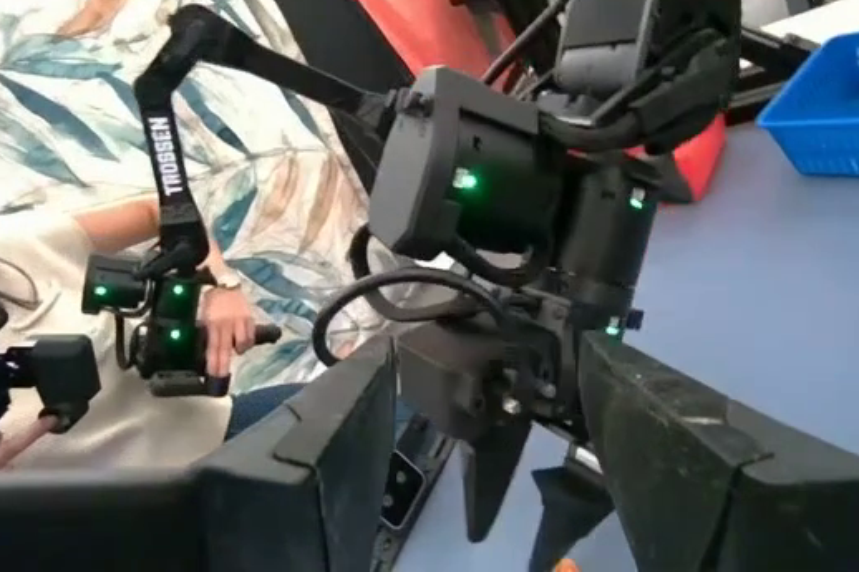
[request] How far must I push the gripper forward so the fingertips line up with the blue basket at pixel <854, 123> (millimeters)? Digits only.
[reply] 262
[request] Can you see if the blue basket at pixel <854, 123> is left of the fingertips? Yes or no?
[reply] no
